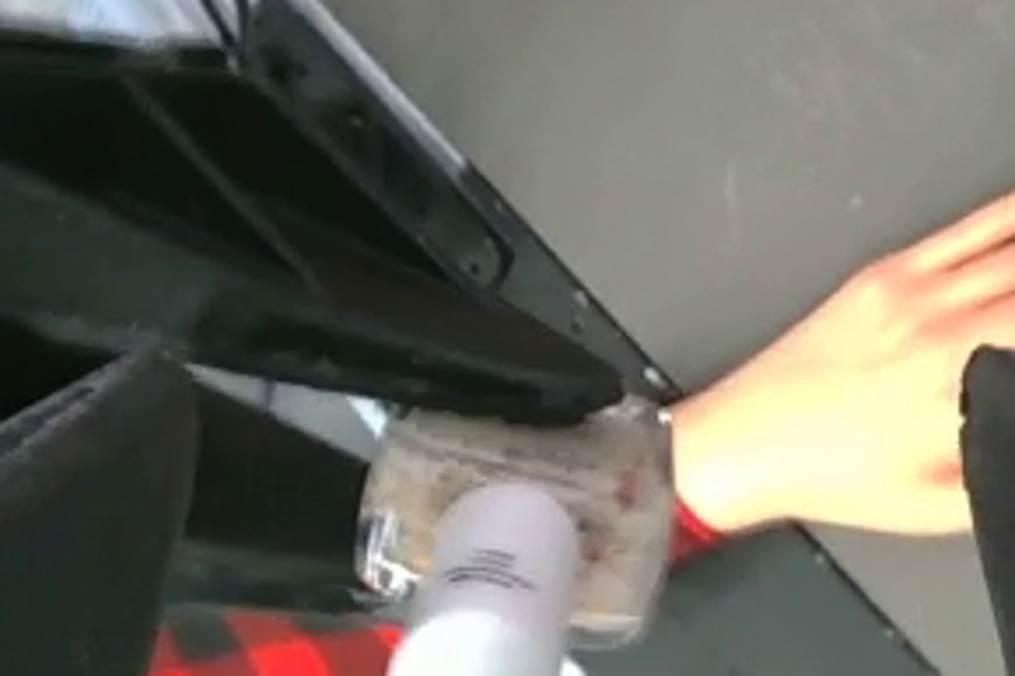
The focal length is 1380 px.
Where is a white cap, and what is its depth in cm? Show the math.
Position in the image: (484, 646)
Opposite edges: (413, 613), (565, 638)
Span in pixels = √((565 − 413)² + (638 − 613)²) = 154 px
Physical span ≈ 1.5 cm
Distance from the camera = focal length × physical span / span in pixels = 1380 × 1.5 / 154 = 13.4 cm
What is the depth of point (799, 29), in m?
0.482
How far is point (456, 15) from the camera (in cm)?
58.5
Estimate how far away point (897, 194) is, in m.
0.459
